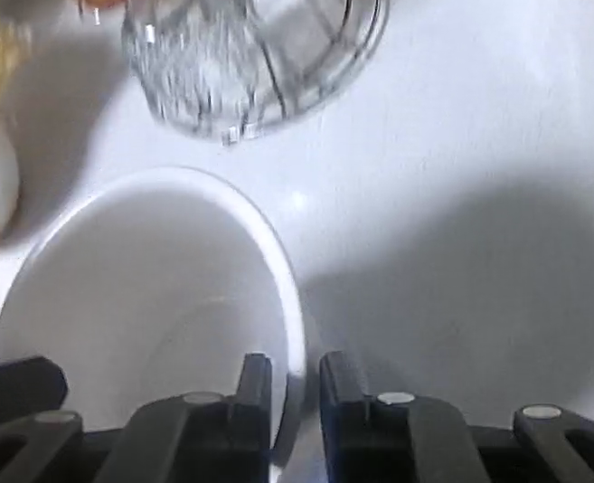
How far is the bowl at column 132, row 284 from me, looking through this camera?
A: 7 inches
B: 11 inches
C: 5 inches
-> A
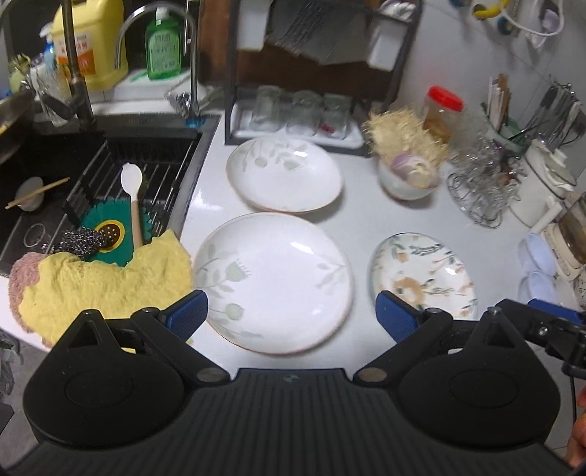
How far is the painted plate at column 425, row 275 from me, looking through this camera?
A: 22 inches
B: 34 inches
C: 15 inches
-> C
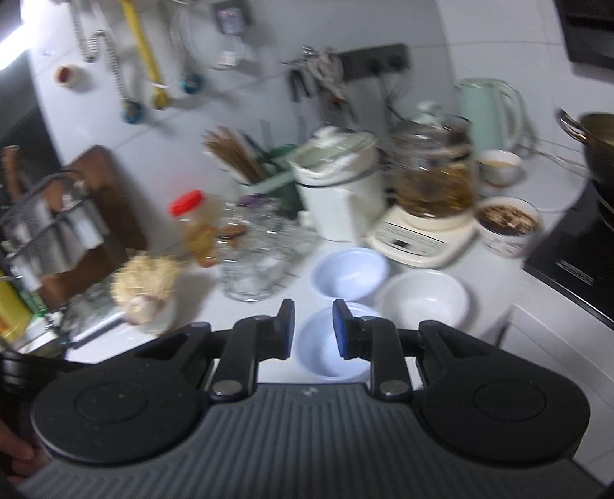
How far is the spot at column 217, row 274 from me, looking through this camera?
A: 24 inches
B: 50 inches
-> A
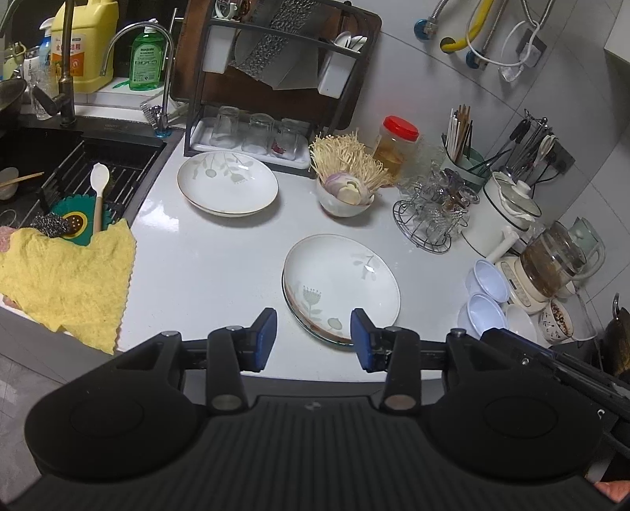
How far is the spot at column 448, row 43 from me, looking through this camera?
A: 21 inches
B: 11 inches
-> A
